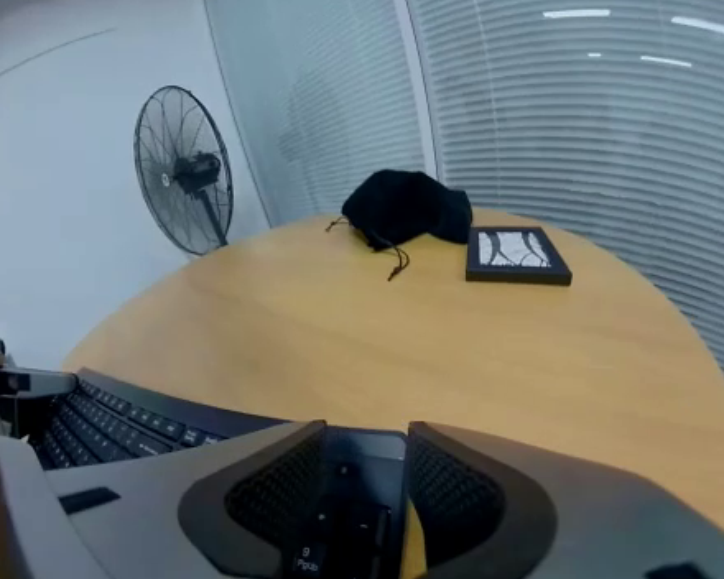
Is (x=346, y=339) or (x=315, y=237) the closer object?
(x=346, y=339)

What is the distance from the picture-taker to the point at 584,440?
9.2 cm

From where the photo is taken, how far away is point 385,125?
583 mm

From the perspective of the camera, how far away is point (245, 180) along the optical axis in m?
1.115

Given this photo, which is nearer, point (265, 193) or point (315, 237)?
point (315, 237)

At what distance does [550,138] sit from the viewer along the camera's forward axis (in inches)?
13.94

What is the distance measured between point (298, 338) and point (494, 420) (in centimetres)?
17.4

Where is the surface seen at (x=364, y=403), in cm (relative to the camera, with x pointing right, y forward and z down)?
(0.1, 15.5, 7.5)

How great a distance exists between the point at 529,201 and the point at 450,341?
1.470 ft

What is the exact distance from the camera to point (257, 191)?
1.160 m

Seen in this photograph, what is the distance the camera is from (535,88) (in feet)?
1.066

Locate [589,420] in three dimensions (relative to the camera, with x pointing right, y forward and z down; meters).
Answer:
(0.130, 0.099, 0.075)

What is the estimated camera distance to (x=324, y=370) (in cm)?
18.7

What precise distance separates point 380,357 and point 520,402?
0.102m

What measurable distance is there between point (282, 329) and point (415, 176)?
285 mm

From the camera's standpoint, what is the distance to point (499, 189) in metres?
0.484

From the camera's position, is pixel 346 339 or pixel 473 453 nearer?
pixel 473 453
